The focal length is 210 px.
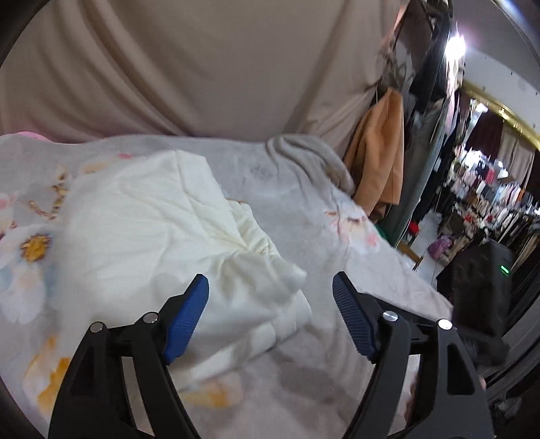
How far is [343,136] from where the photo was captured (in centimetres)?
74.1

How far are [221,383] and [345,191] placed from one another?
2.452 feet

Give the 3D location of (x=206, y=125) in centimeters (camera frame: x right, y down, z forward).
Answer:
(-19.0, -29.6, 56.4)

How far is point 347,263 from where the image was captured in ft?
1.489

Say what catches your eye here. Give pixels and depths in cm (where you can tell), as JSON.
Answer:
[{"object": "beige curtain", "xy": [202, 68], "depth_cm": 40.3}, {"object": "cream quilted jacket", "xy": [162, 236]}, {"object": "grey floral blanket", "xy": [303, 203], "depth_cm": 56.9}, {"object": "orange coat", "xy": [381, 152], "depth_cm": 70.2}]

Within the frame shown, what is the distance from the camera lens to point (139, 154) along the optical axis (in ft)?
1.365

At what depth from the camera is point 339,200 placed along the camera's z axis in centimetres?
67.1

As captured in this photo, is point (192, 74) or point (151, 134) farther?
point (151, 134)

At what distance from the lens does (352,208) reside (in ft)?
2.240

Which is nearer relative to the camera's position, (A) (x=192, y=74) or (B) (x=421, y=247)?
(A) (x=192, y=74)

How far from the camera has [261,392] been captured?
0.189 m

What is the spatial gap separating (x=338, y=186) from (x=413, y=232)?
2666 millimetres

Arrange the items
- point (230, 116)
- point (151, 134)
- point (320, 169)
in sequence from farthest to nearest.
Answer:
point (320, 169)
point (230, 116)
point (151, 134)

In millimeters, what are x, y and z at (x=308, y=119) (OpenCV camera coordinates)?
(137, -365, 660)

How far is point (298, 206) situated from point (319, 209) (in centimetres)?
7.4

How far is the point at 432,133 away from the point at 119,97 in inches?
43.66

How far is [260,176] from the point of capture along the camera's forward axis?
573 mm

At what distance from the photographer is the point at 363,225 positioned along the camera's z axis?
64.2 centimetres
